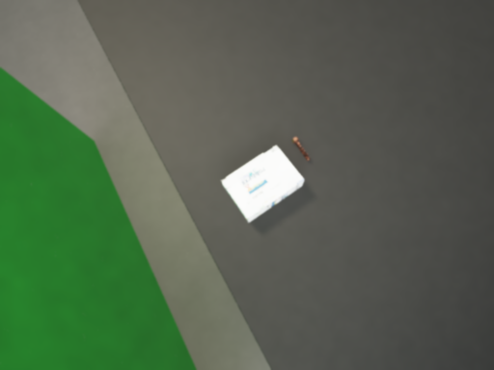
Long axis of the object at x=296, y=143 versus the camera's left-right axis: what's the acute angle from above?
approx. 61°

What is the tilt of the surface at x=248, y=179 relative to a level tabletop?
approx. 0°

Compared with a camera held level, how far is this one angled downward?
approx. 72°

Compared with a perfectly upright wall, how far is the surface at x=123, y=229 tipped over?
approx. 0°

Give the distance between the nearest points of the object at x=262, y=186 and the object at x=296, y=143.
approx. 39 mm

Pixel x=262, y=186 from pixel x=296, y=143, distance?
approx. 125 mm

